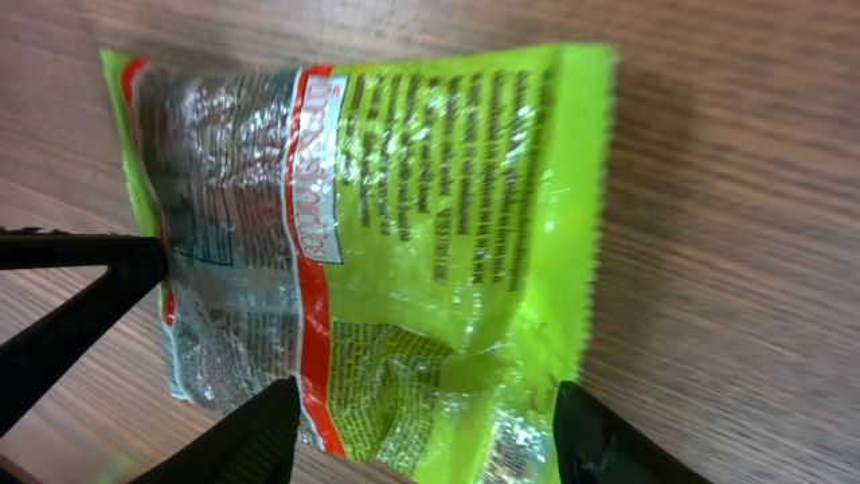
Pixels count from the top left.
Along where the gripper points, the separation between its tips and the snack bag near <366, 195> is 3 cm.
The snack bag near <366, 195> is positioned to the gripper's left.
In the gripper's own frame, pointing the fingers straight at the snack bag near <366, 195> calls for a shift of 1 cm left and 4 cm up.
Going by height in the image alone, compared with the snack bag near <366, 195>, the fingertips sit lower.
